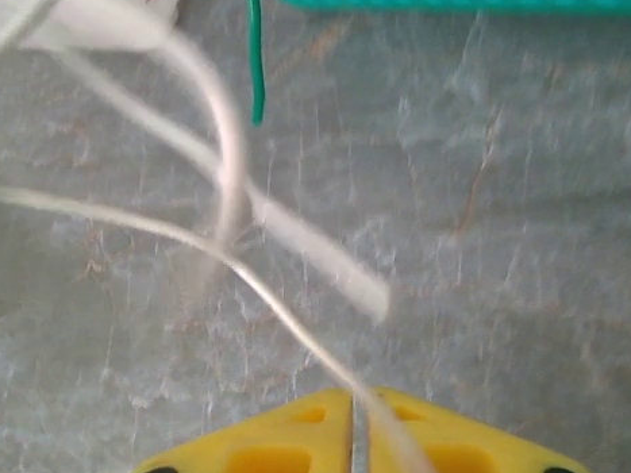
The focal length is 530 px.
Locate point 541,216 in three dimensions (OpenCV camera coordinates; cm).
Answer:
(6.2, -0.5, 14.1)

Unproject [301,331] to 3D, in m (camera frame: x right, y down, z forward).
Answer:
(-0.004, 0.031, 0.177)

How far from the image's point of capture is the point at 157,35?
26.7cm

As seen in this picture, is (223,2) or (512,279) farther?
(223,2)

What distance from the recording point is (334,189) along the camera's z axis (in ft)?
0.61

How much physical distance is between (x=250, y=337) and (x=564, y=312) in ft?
0.34

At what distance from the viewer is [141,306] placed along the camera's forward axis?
22.8cm

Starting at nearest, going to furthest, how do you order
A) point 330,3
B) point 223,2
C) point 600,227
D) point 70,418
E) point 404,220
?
1. point 600,227
2. point 404,220
3. point 330,3
4. point 70,418
5. point 223,2

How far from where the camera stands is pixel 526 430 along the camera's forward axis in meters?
0.13

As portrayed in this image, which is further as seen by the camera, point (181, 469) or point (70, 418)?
point (70, 418)

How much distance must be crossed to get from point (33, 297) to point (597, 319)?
0.26 meters

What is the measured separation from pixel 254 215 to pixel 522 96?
105 millimetres

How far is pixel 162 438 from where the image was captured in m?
0.20

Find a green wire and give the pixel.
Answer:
(256,26)

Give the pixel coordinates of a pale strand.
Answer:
(257, 285)

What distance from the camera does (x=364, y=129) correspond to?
0.607ft

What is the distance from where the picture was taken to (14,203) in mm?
319

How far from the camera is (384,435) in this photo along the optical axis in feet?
0.24

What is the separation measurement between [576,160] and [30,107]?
328 millimetres
